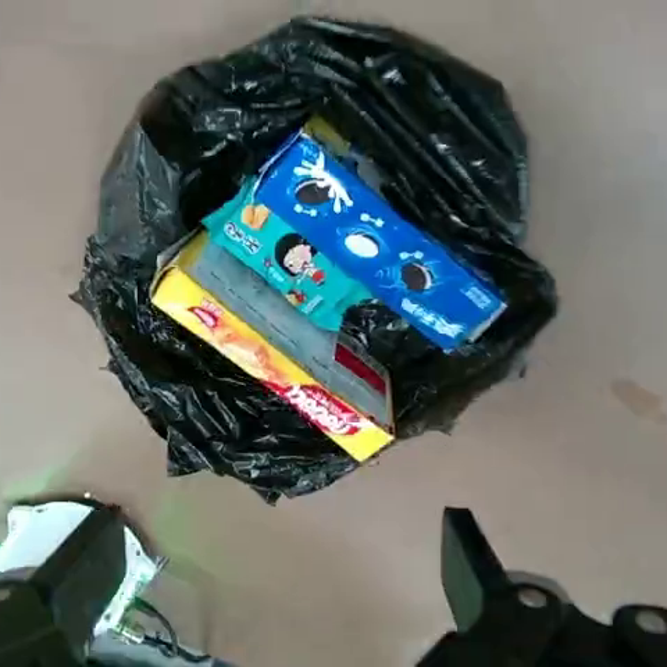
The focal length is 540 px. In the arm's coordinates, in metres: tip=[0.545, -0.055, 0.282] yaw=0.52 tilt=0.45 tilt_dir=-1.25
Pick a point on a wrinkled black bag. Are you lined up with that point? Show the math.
Wrinkled black bag: at (428, 117)
Where the gripper would land: (339, 232)
Gap right in the picture ~ 0.051 m
Gap up in the picture ~ 0.065 m
Picture right, in the arm's axes = (cos(yaw), sin(yaw)) = (cos(0.52), sin(0.52)) = (0.868, 0.497)
Picture up, in the arm's axes = (-sin(yaw), cos(yaw)) = (-0.497, 0.868)
Move = gap right * picture right + gap up * picture up = 0.051 * (0.868, 0.497) + 0.065 * (-0.497, 0.868) = (0.012, 0.082) m
Goal = tip + move = (0.545, -0.055) + (0.012, 0.082) = (0.557, 0.027) m
Length of the move = sqrt(0.012**2 + 0.082**2) = 0.083 m
Lined up (within 0.02 m)? 0.083 >= 0.02, so no
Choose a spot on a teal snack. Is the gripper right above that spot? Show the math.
Teal snack: at (243, 225)
Where the gripper would land: (339, 232)
Gap right in the picture ~ -0.068 m
Gap up in the picture ~ -0.007 m
Picture right, in the arm's axes = (cos(yaw), sin(yaw)) = (cos(0.52), sin(0.52)) = (0.868, 0.497)
Picture up, in the arm's axes = (-sin(yaw), cos(yaw)) = (-0.497, 0.868)
Move = gap right * picture right + gap up * picture up = -0.068 * (0.868, 0.497) + (-0.007) * (-0.497, 0.868) = (-0.056, -0.040) m
Goal = tip + move = (0.545, -0.055) + (-0.056, -0.040) = (0.489, -0.095) m
Length of the move = sqrt((-0.056)**2 + (-0.040)**2) = 0.069 m
Lined up (within 0.02 m)? 0.069 >= 0.02, so no
